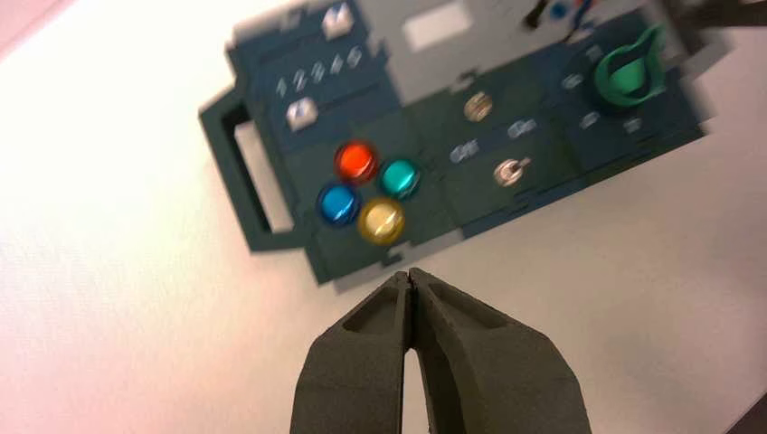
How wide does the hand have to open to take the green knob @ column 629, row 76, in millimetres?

50

